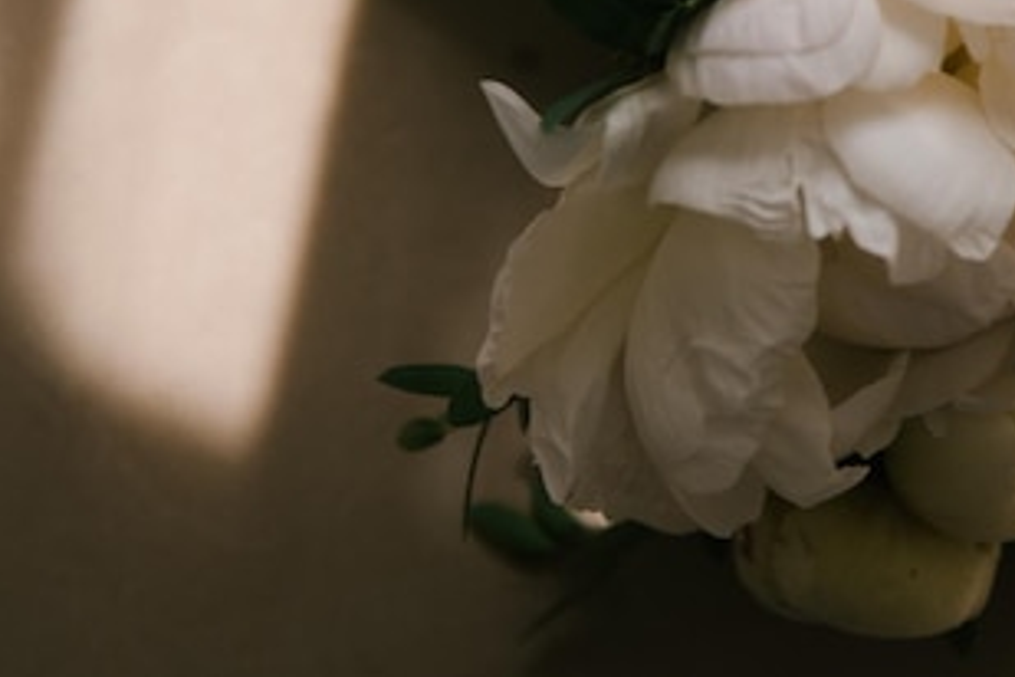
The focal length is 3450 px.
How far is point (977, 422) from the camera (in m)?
0.595
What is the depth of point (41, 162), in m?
0.705
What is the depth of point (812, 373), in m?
0.565
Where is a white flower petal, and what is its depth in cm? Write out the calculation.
Pixel: (717, 359)
Endpoints: (701, 527), (730, 225)
Size in the image = sqrt((730 - 701)^2 + (527 - 225)^2) = 303 px
Physical size: about 4.9 cm
Distance = focal length * physical size / size in the image = 3450 * 4.9 / 303 = 55.8 cm
